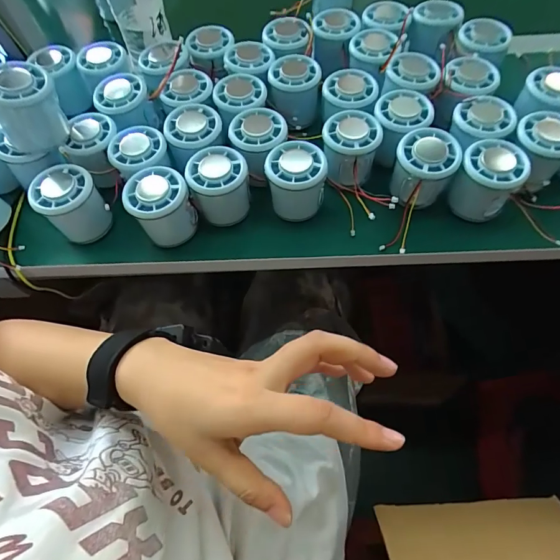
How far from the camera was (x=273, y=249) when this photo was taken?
0.380 m

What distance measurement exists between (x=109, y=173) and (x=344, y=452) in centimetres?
38.2

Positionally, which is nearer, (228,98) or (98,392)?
(98,392)

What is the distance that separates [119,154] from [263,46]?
0.660ft

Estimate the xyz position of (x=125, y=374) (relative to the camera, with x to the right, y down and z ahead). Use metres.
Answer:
(-0.099, 0.061, 0.244)

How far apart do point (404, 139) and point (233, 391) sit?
0.280 meters

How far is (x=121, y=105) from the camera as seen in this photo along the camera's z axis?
1.278 ft

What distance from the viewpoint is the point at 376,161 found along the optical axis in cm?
41.5

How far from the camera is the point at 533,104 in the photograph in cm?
38.7

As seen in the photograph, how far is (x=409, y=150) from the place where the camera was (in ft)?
1.171

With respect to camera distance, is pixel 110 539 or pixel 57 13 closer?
pixel 110 539

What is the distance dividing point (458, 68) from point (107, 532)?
0.492 m

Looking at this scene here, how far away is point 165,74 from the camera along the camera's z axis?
41.3cm

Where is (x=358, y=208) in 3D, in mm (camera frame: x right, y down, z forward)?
(77, -71, 375)

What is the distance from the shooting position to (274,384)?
22.4 cm

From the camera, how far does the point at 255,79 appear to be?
0.401 meters

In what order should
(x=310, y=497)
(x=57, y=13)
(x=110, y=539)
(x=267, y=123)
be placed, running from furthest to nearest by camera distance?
(x=57, y=13)
(x=267, y=123)
(x=310, y=497)
(x=110, y=539)

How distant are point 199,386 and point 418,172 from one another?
0.873 ft

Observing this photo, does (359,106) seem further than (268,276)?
No

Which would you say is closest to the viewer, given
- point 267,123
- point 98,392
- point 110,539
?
point 110,539

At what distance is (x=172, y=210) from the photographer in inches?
13.29

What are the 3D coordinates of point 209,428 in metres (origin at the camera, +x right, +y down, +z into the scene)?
(-0.040, 0.085, 0.217)

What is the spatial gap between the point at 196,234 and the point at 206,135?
0.096m
